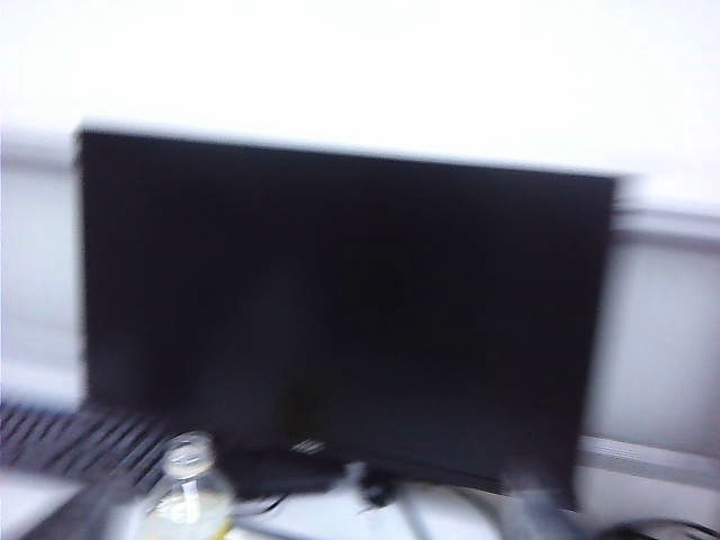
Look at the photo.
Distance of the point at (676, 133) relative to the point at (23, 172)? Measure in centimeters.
About 75.6 centimeters
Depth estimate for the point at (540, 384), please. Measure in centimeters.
About 45.9 centimeters
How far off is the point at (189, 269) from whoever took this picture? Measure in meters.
About 0.523 meters
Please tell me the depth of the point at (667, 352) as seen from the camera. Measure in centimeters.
About 57.1 centimeters
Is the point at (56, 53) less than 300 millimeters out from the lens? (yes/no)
No
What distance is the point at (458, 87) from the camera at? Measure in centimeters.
About 51.0 centimeters
